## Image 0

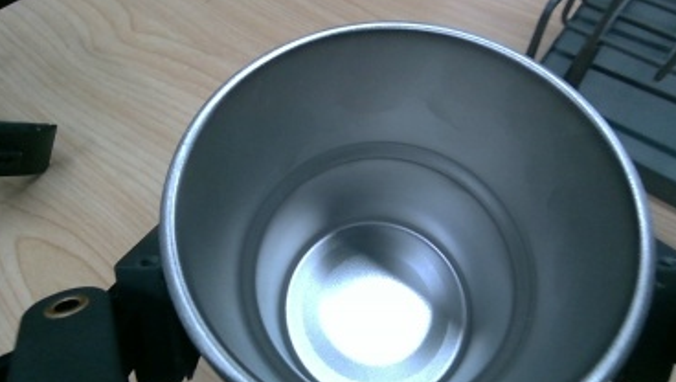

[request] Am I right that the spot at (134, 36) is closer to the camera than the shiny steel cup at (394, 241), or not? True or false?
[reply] False
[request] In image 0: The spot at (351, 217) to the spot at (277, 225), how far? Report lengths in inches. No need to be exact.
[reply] 1
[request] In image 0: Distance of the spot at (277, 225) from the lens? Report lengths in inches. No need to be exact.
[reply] 4
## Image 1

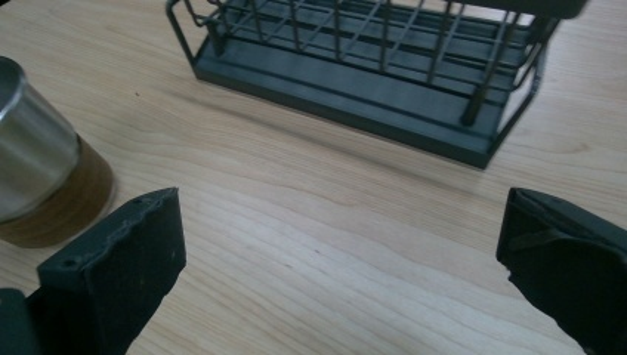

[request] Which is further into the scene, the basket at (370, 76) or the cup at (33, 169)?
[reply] basket
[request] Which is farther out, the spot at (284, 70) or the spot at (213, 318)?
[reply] spot at (284, 70)
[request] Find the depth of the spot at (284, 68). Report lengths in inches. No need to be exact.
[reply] 9
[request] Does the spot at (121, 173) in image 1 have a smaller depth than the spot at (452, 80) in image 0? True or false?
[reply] False
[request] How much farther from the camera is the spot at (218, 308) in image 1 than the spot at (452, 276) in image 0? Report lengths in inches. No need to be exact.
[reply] 3
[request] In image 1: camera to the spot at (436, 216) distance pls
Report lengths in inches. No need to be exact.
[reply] 7
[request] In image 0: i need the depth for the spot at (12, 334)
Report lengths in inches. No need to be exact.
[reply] 6
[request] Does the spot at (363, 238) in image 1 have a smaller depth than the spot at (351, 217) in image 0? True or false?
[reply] False
